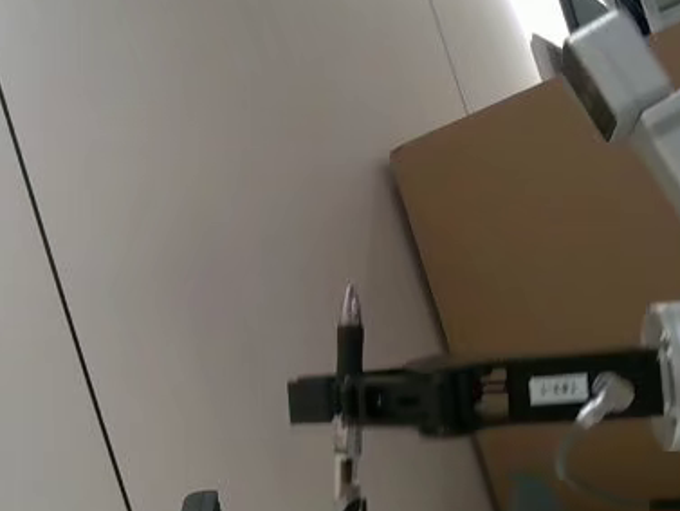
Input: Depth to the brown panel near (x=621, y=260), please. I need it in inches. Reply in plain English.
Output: Along the camera's viewing axis, the brown panel near (x=621, y=260) is 33.9 in out.
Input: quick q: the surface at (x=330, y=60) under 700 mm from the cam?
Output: nope
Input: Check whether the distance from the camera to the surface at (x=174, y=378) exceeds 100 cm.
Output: nope
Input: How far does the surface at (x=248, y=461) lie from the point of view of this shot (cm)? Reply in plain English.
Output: The estimated depth of the surface at (x=248, y=461) from the camera is 63.4 cm.
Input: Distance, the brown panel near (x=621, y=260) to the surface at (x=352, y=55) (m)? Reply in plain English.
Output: As the crow flies, the brown panel near (x=621, y=260) to the surface at (x=352, y=55) is 0.465 m.
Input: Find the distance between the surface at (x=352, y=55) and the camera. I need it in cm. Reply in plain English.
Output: Seen from the camera, the surface at (x=352, y=55) lies at a depth of 102.4 cm.
